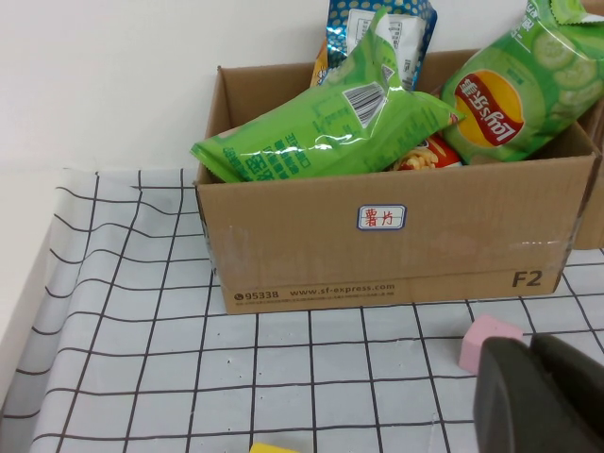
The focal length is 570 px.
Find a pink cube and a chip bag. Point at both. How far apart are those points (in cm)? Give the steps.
Pink cube: at (487, 326), depth ≈ 46.1 cm
Chip bag: at (527, 85), depth ≈ 44.2 cm
Offset in the image plane ≈ 19.0 cm
Depth offset = 46.1 − 44.2 = 1.9 cm
Total distance = √(offset in the image plane² + depth offset²) = √(19.0² + 1.9²) = 19.1 cm
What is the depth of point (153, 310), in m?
0.549
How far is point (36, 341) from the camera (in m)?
0.536
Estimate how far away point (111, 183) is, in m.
0.672
